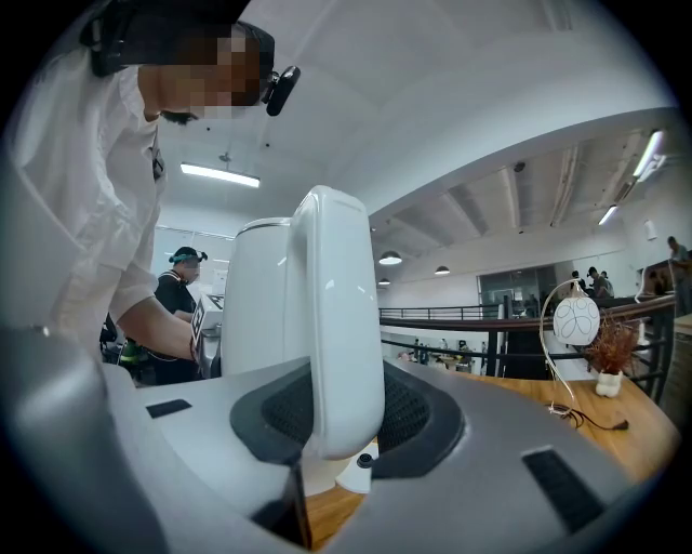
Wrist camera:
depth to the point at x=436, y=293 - 6.04 m
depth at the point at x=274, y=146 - 2.31 m
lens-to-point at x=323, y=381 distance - 0.08 m
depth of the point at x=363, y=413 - 0.08 m
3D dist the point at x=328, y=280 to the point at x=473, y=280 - 6.90 m
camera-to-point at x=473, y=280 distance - 5.17 m
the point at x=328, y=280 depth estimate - 0.08 m
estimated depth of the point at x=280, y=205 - 3.62 m
